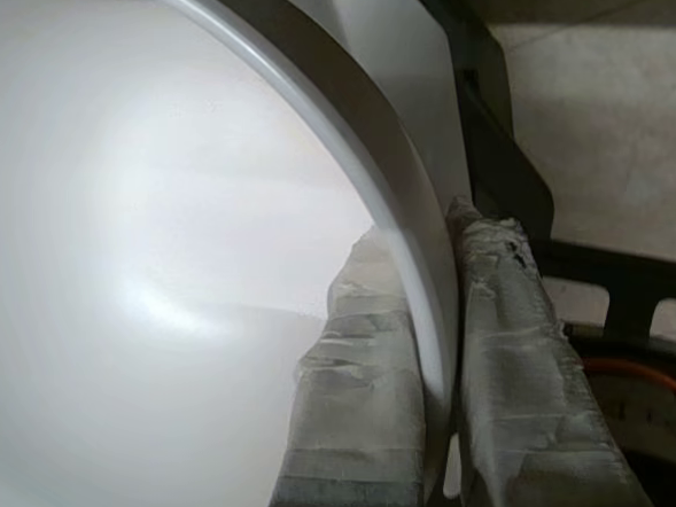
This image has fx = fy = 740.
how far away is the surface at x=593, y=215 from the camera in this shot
70.4 cm.
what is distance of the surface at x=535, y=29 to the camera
64.0 cm.
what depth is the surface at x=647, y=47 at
61.5 cm.
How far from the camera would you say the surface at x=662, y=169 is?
65.9 cm.
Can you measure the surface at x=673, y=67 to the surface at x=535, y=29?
12.0 cm.
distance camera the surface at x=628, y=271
26.8 cm.
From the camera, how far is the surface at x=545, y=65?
65.2 cm.
